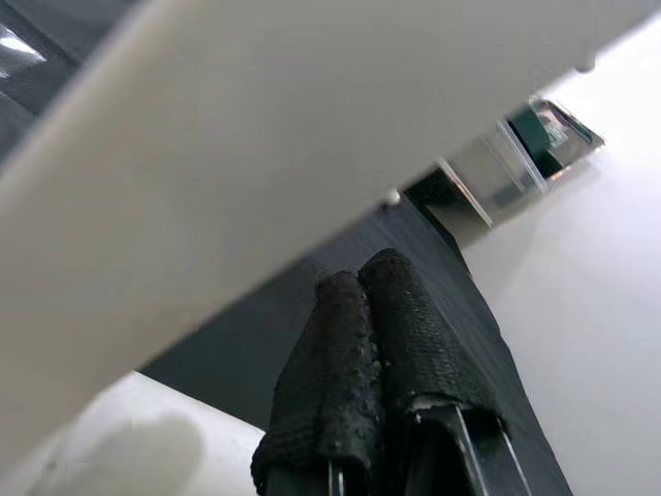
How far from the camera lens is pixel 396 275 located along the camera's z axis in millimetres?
84

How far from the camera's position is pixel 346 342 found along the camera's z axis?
6.5 centimetres

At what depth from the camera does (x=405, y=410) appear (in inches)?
2.25

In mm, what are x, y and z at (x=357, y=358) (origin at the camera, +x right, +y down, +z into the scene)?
(3, 16, 63)

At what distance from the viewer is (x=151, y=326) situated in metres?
0.08

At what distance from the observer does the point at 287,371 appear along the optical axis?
67mm

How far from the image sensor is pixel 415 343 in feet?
0.21

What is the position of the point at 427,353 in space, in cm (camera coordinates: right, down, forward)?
(1.3, 1.5, 6.1)

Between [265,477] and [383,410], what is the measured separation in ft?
0.06

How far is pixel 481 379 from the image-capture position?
0.06 meters

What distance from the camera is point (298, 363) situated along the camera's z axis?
0.07 meters

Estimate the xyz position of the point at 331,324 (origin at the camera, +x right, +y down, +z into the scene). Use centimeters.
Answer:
(-0.1, 1.2, 6.9)

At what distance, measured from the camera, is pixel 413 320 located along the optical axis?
0.07m
